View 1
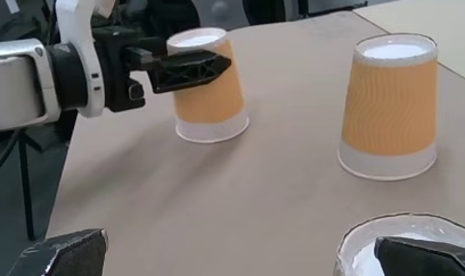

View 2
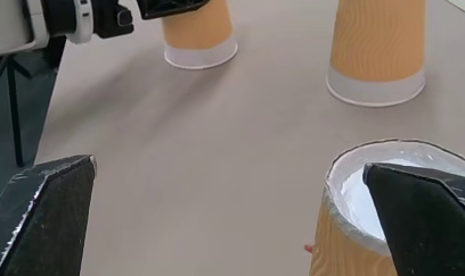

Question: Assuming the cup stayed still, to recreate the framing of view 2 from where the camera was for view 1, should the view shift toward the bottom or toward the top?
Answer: toward the bottom

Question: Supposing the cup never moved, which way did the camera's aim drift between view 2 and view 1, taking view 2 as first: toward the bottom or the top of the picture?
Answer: the top

